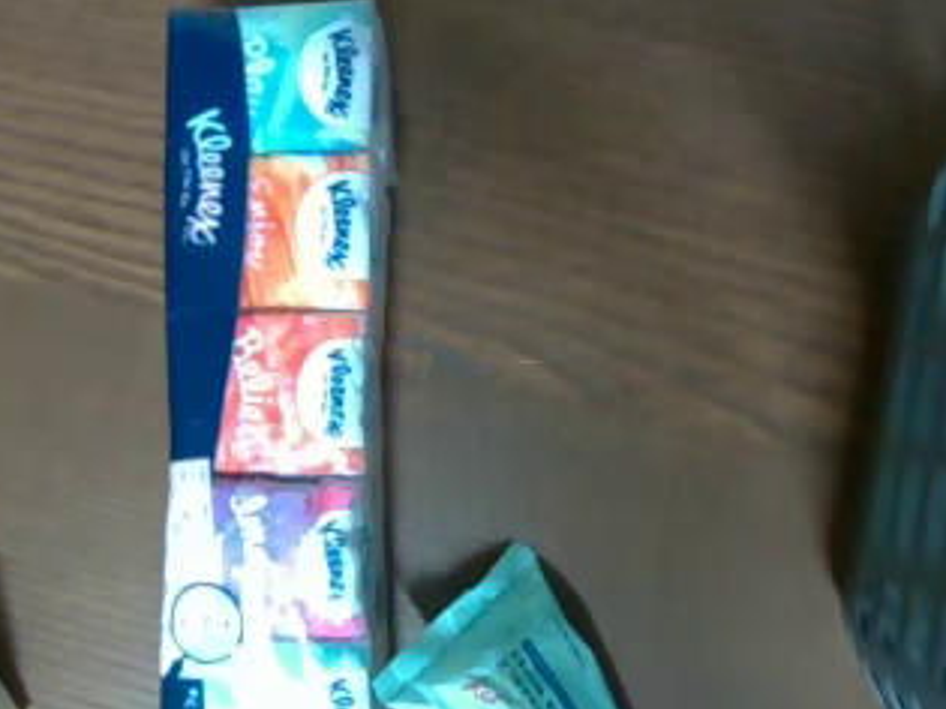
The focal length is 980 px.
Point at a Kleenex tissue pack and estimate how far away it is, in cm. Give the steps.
Pixel: (280, 91)
Edges: (169, 392), (376, 394)
Size in the image = √((376 - 169)² + (394 - 392)²) = 207 px
True size ≈ 7.0 cm
Depth = focal length × true size / size in the image = 980 × 7.0 / 207 = 33.1 cm
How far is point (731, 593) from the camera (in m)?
0.37
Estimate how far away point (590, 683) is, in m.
0.35
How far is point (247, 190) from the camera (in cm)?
32.9
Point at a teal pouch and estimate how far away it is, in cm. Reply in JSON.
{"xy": [494, 680], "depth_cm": 32.8}
